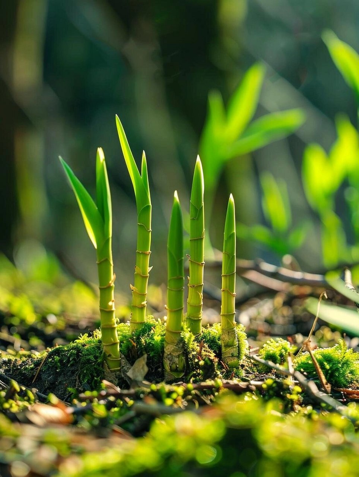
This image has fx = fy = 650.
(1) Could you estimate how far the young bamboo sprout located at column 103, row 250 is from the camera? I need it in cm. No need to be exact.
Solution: roughly 35 cm
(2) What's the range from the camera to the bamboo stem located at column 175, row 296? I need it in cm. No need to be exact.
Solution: roughly 36 cm
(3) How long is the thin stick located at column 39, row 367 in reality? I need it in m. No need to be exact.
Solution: roughly 0.02 m
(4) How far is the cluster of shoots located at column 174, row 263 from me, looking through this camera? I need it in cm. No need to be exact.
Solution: roughly 35 cm
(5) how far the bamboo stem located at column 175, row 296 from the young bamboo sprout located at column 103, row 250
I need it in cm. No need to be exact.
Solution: roughly 5 cm
